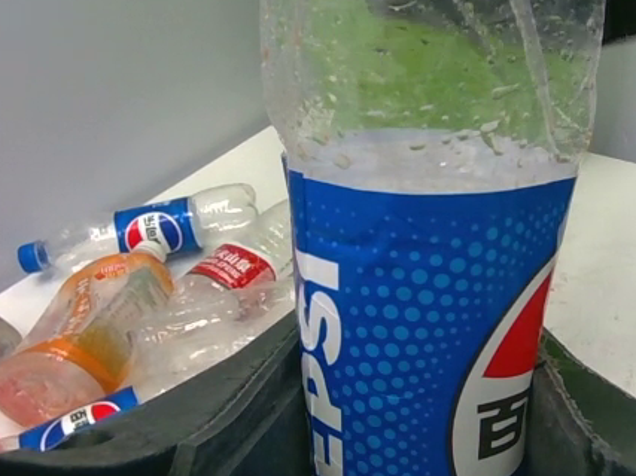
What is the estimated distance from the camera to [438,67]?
86 mm

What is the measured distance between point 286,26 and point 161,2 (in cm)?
73.1

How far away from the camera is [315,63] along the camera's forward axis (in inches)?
3.63

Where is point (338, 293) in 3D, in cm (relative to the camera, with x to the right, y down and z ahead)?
(0.3, 0.9, 9.9)

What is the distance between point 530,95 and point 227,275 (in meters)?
0.517

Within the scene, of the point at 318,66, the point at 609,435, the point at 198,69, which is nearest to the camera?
the point at 609,435

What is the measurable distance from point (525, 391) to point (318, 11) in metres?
0.066

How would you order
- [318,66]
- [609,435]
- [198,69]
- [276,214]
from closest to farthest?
[609,435] → [318,66] → [276,214] → [198,69]

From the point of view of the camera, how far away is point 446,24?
0.085m

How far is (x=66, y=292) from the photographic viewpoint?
0.600 meters

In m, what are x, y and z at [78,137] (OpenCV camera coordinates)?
(-0.247, -0.106, 0.738)

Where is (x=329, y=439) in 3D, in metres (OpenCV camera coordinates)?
(0.002, 0.034, 0.110)

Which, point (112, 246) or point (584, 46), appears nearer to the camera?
point (584, 46)

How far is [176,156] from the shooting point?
842 mm

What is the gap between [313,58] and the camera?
0.092 meters

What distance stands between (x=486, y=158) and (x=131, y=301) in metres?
0.493

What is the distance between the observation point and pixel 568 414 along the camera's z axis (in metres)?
0.080

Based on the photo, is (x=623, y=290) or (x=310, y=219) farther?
(x=623, y=290)

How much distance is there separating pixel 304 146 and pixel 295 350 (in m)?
0.037

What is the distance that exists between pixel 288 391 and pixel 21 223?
2.231ft

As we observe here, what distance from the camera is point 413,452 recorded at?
10.3 centimetres

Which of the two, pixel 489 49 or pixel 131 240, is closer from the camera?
pixel 489 49

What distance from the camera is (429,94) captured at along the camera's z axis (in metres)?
0.088
